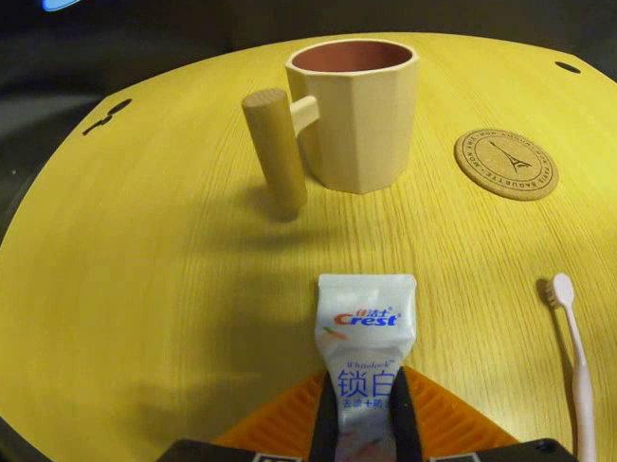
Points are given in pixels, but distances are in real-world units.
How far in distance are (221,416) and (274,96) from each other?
0.620 ft

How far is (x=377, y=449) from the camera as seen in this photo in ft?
0.294

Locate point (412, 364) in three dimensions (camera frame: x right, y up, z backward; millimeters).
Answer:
(52, -78, -136)

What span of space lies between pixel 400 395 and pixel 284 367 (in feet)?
0.224

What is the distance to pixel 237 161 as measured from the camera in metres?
0.256

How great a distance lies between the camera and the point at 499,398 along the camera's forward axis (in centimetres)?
11.2

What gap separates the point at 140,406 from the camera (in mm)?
146

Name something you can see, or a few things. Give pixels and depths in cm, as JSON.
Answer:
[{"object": "toothpaste tube", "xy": [365, 348], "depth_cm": 12.5}, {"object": "coaster", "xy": [507, 163], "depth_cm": 20.1}, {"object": "desk", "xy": [141, 281], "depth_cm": 20.1}, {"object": "cup", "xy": [353, 125], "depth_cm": 15.4}, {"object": "toothbrush", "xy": [583, 395], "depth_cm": 8.9}]

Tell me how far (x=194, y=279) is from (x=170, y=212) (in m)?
0.079

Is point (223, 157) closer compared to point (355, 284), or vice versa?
point (355, 284)

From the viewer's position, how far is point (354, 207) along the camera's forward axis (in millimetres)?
202

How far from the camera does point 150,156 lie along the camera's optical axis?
29.6 cm

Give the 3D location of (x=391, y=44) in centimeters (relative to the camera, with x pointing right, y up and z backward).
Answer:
(4.6, 14.0, -15.9)

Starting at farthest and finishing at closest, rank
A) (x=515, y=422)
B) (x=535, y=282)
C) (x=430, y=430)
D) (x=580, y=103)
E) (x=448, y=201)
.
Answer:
1. (x=580, y=103)
2. (x=448, y=201)
3. (x=535, y=282)
4. (x=515, y=422)
5. (x=430, y=430)

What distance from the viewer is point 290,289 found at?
6.91 inches

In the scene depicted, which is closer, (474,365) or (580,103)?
(474,365)

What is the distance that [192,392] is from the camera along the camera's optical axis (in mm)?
148

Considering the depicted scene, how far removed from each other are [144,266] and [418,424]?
213 millimetres
